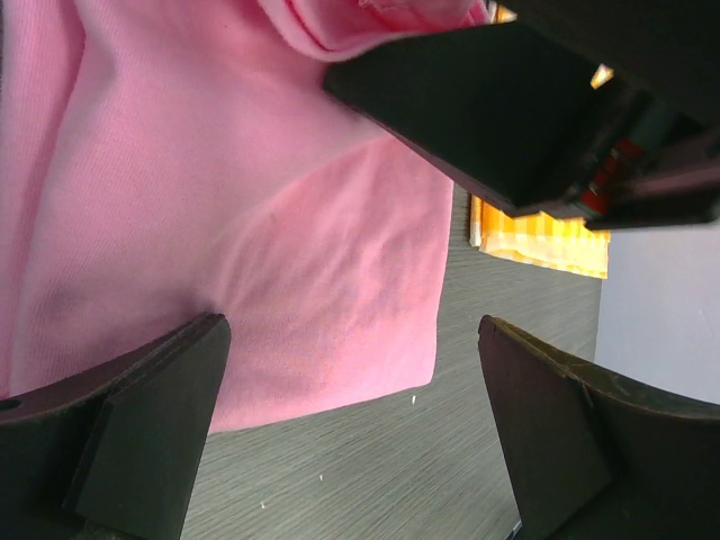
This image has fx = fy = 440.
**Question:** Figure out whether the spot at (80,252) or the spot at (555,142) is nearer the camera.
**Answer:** The spot at (80,252).

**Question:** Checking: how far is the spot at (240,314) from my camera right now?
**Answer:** 152 millimeters.

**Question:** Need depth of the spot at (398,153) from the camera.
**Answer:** 200 millimeters.

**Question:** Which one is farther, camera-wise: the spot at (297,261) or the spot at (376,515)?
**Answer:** The spot at (376,515).

